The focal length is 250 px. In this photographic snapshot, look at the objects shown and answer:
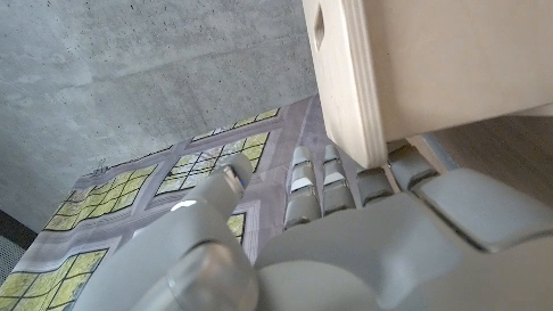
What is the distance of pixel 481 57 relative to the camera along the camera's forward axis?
0.291ft

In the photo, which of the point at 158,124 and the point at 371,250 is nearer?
the point at 371,250

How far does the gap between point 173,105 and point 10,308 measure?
2.073 ft

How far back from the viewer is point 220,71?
3.018 feet

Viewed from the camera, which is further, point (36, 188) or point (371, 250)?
point (36, 188)

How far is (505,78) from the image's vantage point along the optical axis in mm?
90

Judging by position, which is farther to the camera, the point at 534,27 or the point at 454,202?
the point at 534,27

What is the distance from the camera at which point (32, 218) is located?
131.1 cm

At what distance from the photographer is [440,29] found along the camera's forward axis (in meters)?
0.088

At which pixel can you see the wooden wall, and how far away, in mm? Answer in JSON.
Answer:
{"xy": [456, 27], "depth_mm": 87}

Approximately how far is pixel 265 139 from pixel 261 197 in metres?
0.211

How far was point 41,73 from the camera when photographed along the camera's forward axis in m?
0.911

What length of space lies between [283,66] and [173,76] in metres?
0.390

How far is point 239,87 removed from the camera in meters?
0.959

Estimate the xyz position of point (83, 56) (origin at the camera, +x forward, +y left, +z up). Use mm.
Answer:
(882, 617, 296)

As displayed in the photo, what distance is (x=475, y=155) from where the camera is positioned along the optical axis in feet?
0.626

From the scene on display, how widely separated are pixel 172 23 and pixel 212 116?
1.063ft

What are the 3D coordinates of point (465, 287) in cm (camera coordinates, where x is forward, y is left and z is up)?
(4.5, -3.6, -2.3)
